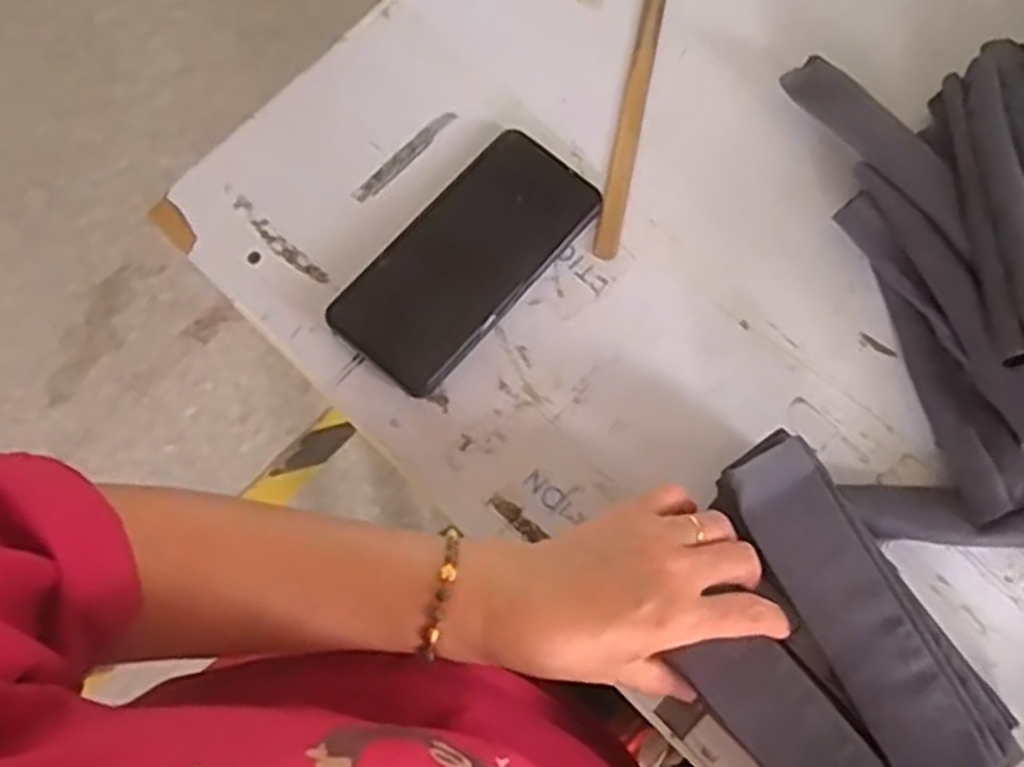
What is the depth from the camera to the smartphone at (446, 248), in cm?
50.1
